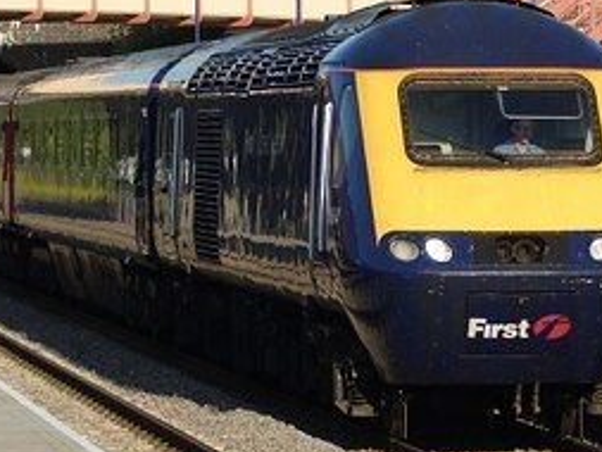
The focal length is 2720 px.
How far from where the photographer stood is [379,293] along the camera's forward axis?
19.0 meters

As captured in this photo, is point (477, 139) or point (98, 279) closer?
point (477, 139)

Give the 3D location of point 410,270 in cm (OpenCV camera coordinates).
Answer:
(76, 31, 1891)

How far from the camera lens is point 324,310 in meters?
20.5

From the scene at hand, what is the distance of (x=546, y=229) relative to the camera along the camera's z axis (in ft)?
63.4

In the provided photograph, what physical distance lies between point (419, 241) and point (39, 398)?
6.78 meters

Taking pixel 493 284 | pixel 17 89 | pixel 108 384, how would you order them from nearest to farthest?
pixel 493 284 → pixel 108 384 → pixel 17 89

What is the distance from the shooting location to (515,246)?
63.2ft

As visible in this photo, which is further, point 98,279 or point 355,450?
point 98,279

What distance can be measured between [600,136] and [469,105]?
100 cm

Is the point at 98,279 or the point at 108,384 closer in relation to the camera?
the point at 108,384

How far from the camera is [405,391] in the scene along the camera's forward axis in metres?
20.5

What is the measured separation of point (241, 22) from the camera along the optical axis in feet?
249

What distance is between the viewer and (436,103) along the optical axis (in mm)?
19825

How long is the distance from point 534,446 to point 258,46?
5219 millimetres

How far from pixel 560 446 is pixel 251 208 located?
3.54 metres

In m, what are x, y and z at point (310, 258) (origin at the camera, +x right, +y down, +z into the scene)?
(0.07, 0.24, 20.47)

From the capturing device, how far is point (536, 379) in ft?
63.6

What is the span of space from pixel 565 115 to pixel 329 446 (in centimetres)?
312

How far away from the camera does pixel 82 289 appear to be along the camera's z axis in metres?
35.3

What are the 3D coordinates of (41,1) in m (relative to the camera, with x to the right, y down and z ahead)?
(-6.82, -5.91, 71.60)

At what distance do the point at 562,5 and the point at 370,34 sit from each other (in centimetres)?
5401

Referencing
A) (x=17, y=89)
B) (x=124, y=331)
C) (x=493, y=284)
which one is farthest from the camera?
(x=17, y=89)
